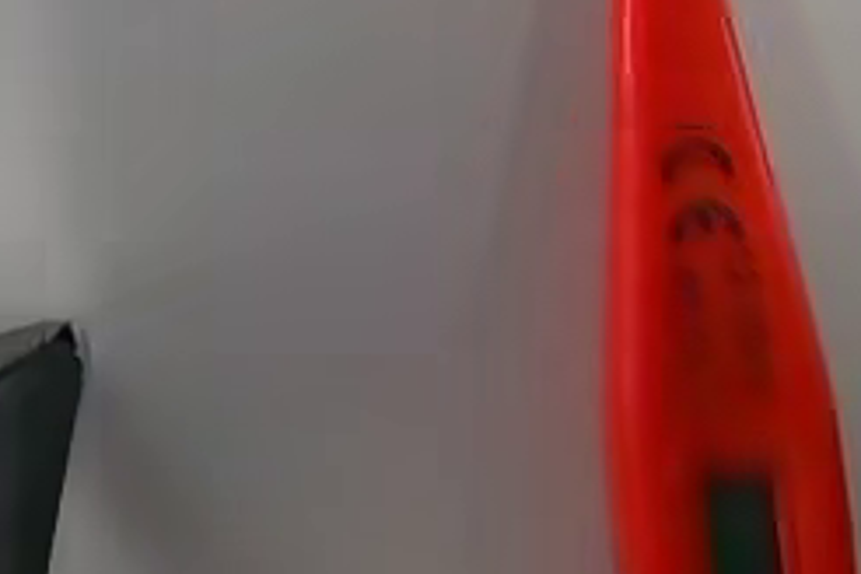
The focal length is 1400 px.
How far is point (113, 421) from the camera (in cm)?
10.2
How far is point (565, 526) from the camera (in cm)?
10.3
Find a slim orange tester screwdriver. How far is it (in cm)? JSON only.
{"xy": [729, 498], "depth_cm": 9.6}
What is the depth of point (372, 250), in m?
0.105
